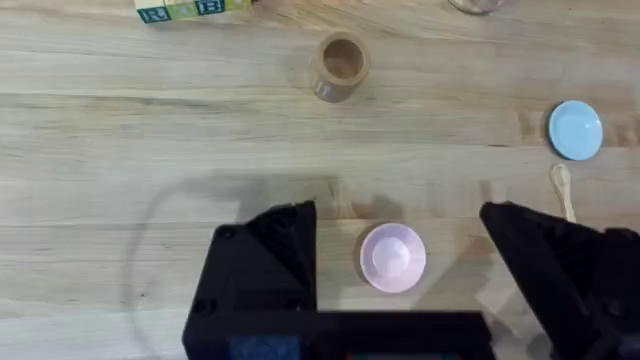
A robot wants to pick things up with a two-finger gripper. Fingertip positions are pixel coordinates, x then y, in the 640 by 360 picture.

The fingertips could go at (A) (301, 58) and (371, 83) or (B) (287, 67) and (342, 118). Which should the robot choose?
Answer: A

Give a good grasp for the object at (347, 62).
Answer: [[306, 51], [368, 88]]

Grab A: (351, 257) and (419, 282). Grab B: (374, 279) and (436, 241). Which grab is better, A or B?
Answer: A

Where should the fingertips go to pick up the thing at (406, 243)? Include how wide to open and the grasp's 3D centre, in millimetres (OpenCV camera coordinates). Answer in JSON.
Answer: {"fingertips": [[380, 294], [400, 220]], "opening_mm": 90, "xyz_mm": [86, 86, 429]}

